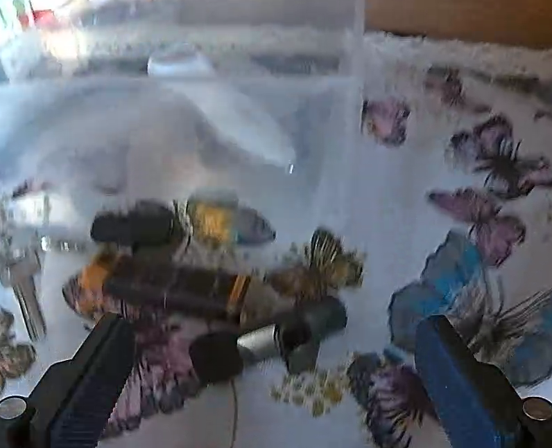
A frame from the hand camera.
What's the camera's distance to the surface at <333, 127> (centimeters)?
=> Depth: 17.2 centimeters.
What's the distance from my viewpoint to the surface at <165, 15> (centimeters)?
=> The surface at <165, 15> sits about 31.8 centimeters away.
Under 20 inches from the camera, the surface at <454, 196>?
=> yes
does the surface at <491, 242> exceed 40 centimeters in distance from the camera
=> no
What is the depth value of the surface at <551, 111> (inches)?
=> That's 10.5 inches.
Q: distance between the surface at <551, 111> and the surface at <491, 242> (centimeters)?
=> approx 15.9 centimeters
